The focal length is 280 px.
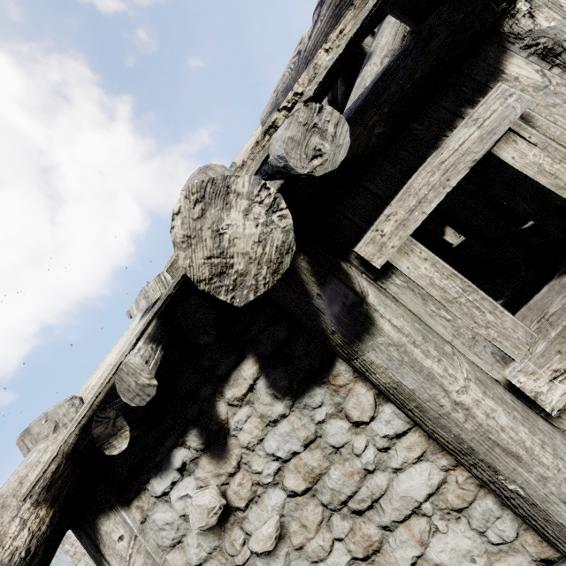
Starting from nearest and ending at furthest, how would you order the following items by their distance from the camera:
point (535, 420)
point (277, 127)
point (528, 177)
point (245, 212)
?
point (245, 212) < point (277, 127) < point (535, 420) < point (528, 177)

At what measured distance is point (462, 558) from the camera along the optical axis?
170cm

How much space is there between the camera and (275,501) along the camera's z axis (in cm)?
202

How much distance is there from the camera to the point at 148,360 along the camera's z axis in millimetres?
1528

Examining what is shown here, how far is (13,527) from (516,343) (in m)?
3.29

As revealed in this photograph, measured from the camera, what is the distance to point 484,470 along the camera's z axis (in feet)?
5.28

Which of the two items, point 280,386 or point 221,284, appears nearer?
point 221,284

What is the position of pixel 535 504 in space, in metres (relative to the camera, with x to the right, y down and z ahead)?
(1.36, 1.19, 1.52)

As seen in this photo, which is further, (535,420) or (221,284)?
(535,420)

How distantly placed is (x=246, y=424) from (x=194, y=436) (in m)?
0.45

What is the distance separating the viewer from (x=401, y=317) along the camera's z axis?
1769 mm

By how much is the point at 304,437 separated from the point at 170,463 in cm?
111

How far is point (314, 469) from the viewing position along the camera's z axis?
1949 millimetres

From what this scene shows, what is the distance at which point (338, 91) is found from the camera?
322 inches

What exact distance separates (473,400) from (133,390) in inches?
74.0

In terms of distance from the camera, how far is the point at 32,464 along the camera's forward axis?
2.11m

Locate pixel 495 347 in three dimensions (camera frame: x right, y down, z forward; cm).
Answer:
(136, 41, 181)

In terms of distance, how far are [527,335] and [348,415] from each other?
1222 millimetres

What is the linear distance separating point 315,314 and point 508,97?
1789 mm

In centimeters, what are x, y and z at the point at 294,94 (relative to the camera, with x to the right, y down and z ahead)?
(6, -95, 142)

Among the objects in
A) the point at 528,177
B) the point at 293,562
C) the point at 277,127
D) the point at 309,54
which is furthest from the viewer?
the point at 309,54

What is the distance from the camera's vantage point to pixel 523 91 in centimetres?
180

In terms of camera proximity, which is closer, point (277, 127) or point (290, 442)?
point (277, 127)
